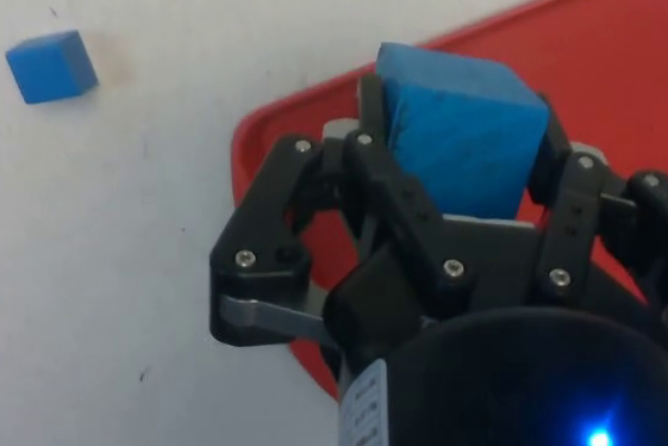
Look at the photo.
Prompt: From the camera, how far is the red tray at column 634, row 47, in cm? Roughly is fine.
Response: 39cm

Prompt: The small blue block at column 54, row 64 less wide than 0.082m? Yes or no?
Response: Yes

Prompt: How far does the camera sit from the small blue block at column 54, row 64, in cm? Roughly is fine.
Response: 37cm

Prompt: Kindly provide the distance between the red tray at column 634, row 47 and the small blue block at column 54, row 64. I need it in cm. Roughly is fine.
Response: 30cm

